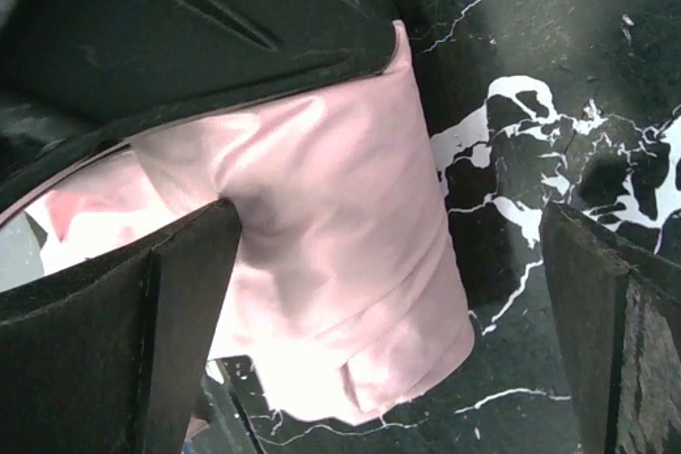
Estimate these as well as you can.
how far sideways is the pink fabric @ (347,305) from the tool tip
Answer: I'd say 1.0 centimetres to the left.
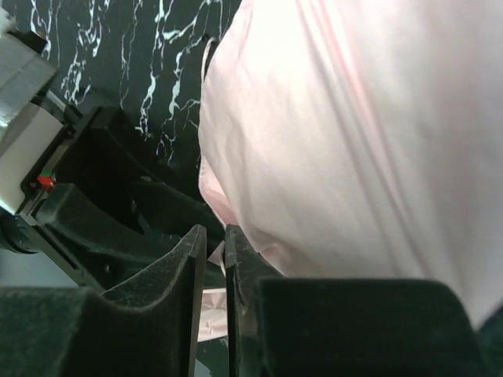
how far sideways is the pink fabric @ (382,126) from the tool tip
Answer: I'd say 8.3 centimetres to the right.
